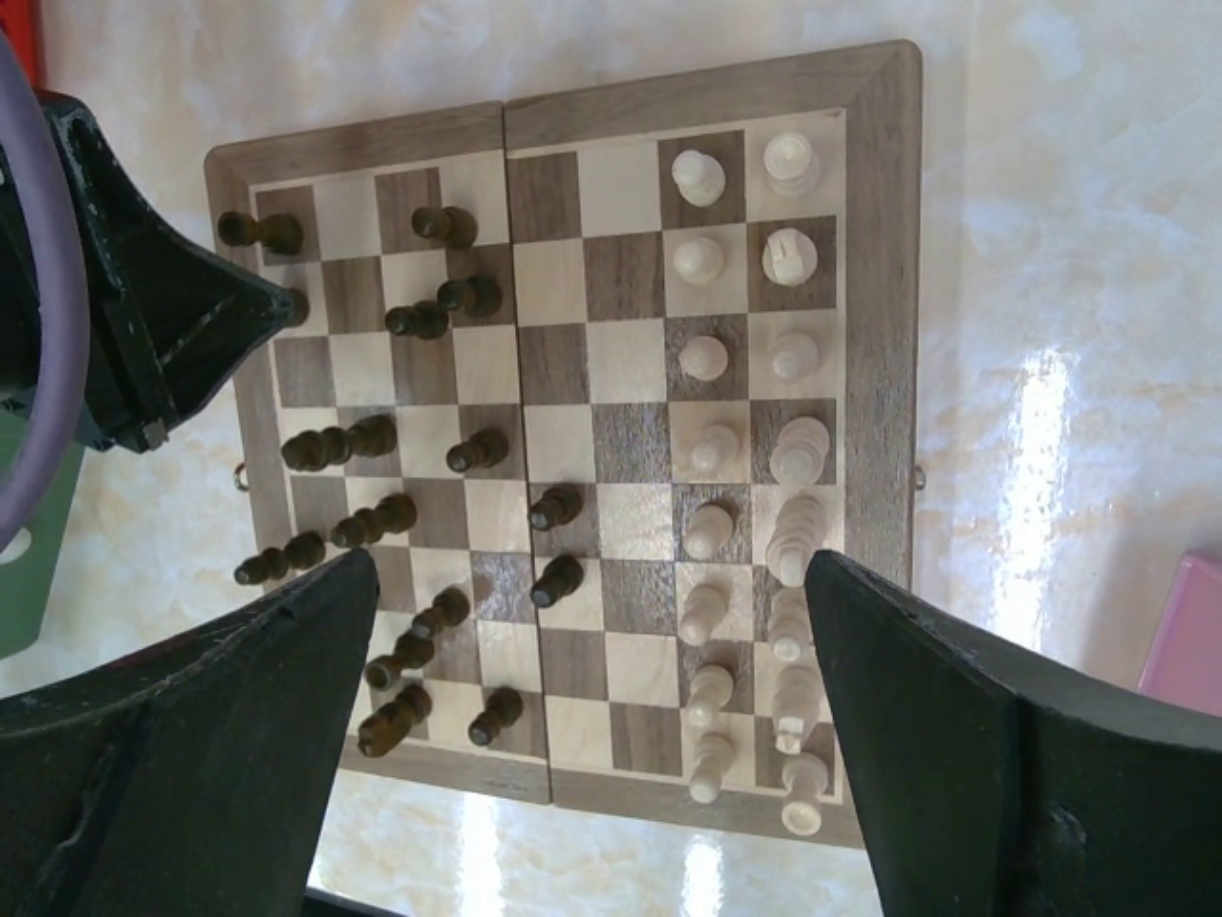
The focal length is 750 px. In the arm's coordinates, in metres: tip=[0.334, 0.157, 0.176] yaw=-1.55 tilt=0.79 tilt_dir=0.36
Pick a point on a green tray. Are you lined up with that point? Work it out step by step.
Green tray: pixel (23, 577)
Where the gripper would land if it went straight down: (712, 471)
Gap right in the picture ≈ -0.386 m
Gap up in the picture ≈ -0.083 m
Picture right, in the arm's axes = (cos(yaw), sin(yaw)) = (cos(-1.55), sin(-1.55)) = (0.021, -1.000)
Picture up, in the arm's axes = (-sin(yaw), cos(yaw)) = (1.000, 0.021)
Move = gap right × picture right + gap up × picture up = -0.386 × (0.021, -1.000) + (-0.083) × (1.000, 0.021) = (-0.091, 0.384) m
Goal = tip + move = (0.334, 0.157) + (-0.091, 0.384) = (0.243, 0.541) m
Distance to move = √((-0.091)² + 0.384²) = 0.395 m
Lined up (within 0.02 m)? 0.395 ≥ 0.02, so no
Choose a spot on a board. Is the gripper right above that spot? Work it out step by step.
Board: pixel (569, 367)
Where the gripper would land if it went straight down: (712, 471)
Gap right in the picture ≈ -0.055 m
Gap up in the picture ≈ 0.037 m
Picture right, in the arm's axes = (cos(yaw), sin(yaw)) = (cos(-1.55), sin(-1.55)) = (0.021, -1.000)
Picture up, in the arm's axes = (-sin(yaw), cos(yaw)) = (1.000, 0.021)
Move = gap right × picture right + gap up × picture up = -0.055 × (0.021, -1.000) + 0.037 × (1.000, 0.021) = (0.036, 0.056) m
Goal = tip + move = (0.334, 0.157) + (0.036, 0.056) = (0.370, 0.213) m
Distance to move = √(0.036² + 0.056²) = 0.067 m
Lined up (within 0.02 m)? 0.067 ≥ 0.02, so no
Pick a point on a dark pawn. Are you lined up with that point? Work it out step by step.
Dark pawn: pixel (503, 711)
Where the gripper would land if it went straight down: (712, 471)
Gap right in the picture ≈ -0.083 m
Gap up in the picture ≈ -0.105 m
Picture right, in the arm's axes = (cos(yaw), sin(yaw)) = (cos(-1.55), sin(-1.55)) = (0.021, -1.000)
Picture up, in the arm's axes = (-sin(yaw), cos(yaw)) = (1.000, 0.021)
Move = gap right × picture right + gap up × picture up = -0.083 × (0.021, -1.000) + (-0.105) × (1.000, 0.021) = (-0.107, 0.081) m
Goal = tip + move = (0.334, 0.157) + (-0.107, 0.081) = (0.227, 0.238) m
Distance to move = √((-0.107)² + 0.081²) = 0.134 m
Lined up (within 0.02 m)? 0.134 ≥ 0.02, so no
